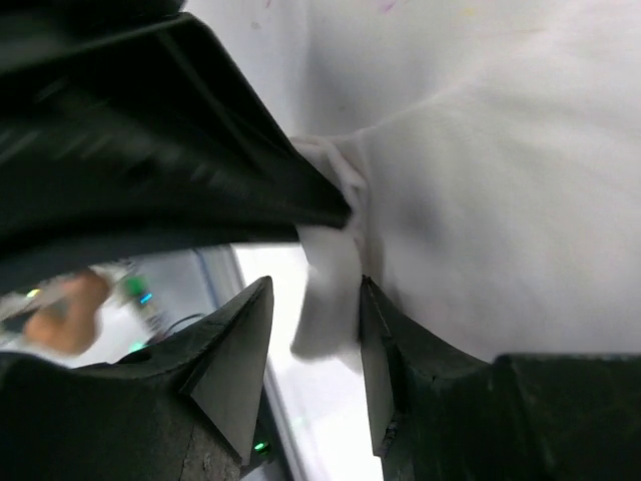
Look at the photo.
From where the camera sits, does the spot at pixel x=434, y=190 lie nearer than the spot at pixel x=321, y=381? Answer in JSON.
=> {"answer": true}
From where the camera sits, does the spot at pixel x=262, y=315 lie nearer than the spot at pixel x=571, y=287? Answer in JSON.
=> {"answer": false}
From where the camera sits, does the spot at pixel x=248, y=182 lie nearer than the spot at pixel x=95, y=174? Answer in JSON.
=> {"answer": false}
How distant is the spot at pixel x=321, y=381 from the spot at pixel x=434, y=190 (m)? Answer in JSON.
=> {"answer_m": 0.164}
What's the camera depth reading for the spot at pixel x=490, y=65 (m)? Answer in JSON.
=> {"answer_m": 0.095}
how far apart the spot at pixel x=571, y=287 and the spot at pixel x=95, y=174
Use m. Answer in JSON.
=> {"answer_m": 0.109}
